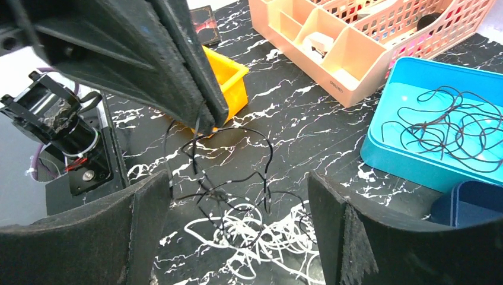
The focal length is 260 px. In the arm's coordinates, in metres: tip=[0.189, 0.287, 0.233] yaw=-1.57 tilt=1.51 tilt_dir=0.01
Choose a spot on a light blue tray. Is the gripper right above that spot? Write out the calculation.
Light blue tray: pixel (432, 169)
Going straight down, the gripper lands at: (238, 175)
Offset right in the picture ≈ 0.209 m
Offset up in the picture ≈ 0.085 m
Picture right, in the arm's axes = (cos(yaw), sin(yaw)) = (cos(-1.57), sin(-1.57)) = (0.001, -1.000)
Picture up, in the arm's axes = (-sin(yaw), cos(yaw)) = (1.000, 0.001)
Move = offset right × picture right + offset up × picture up = 0.209 × (0.001, -1.000) + 0.085 × (1.000, 0.001) = (0.085, -0.209) m
Target = tip + move = (0.189, 0.287) + (0.085, -0.209) = (0.274, 0.078) m
Length of the move = √(0.085² + (-0.209)²) = 0.226 m
Lined up (within 0.02 m)? 0.226 ≥ 0.02, so no
